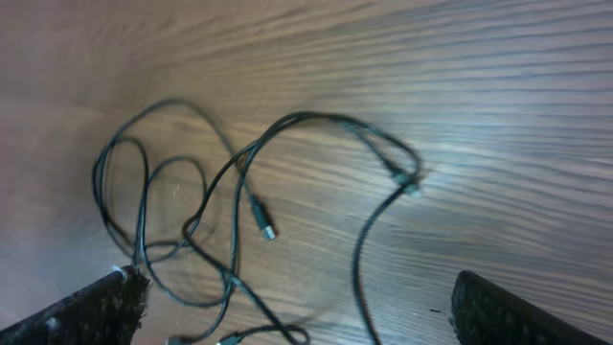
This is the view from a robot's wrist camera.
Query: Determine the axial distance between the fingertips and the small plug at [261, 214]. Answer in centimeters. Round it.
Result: 19 cm
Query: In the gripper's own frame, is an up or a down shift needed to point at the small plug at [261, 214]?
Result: Down
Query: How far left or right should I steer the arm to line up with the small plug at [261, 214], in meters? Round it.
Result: Left 0.04 m
